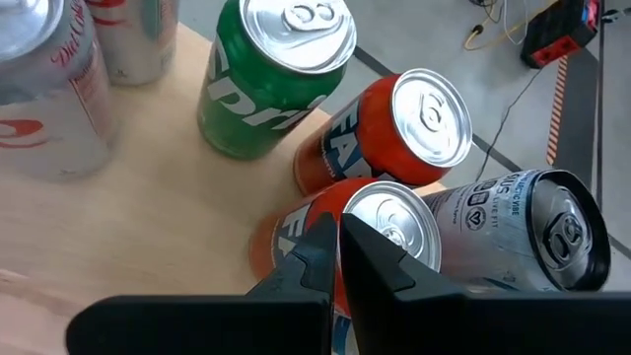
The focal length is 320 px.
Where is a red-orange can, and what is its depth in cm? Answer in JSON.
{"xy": [395, 138], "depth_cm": 15.4}
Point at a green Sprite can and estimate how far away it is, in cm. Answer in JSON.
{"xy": [283, 45], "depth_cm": 13.5}
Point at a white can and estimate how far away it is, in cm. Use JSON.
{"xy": [57, 124], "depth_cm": 12.6}
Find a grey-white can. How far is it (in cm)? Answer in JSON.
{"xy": [525, 240], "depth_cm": 12.4}
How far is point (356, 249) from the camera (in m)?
0.080
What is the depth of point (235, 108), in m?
0.163
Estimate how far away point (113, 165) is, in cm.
20.4
